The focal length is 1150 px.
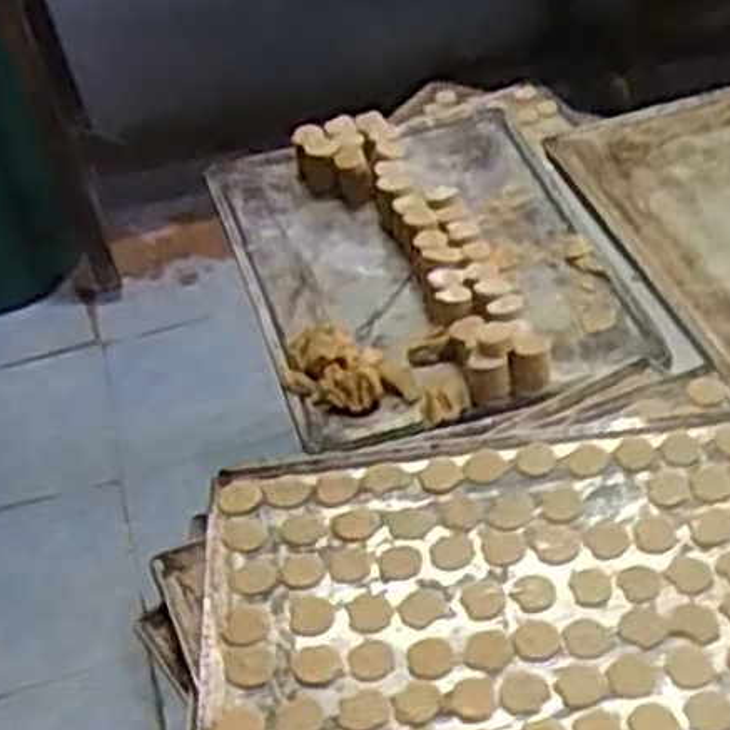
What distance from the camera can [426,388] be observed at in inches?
38.34

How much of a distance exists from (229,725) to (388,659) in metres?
0.11

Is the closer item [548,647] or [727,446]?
[548,647]

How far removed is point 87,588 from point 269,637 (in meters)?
1.31

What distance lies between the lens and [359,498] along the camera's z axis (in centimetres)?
83.8

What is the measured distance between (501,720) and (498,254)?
0.53 m

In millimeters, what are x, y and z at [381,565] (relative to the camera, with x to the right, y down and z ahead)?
(12, 139, 792)

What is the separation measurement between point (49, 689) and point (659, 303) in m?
1.23

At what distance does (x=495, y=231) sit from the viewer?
113.0 centimetres

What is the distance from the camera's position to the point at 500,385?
38.19 inches

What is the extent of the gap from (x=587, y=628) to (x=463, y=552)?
11.1 centimetres

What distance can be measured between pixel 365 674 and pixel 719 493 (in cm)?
28.7

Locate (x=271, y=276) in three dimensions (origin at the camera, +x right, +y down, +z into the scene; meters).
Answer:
(-0.083, -0.078, 1.135)

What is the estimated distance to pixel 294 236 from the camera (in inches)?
48.78

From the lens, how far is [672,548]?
76.1 cm

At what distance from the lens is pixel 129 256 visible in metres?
2.62

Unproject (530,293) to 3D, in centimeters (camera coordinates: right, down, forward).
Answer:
(15.1, -6.3, 105.5)

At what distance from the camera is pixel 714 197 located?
1.19m

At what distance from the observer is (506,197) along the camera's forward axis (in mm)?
1189
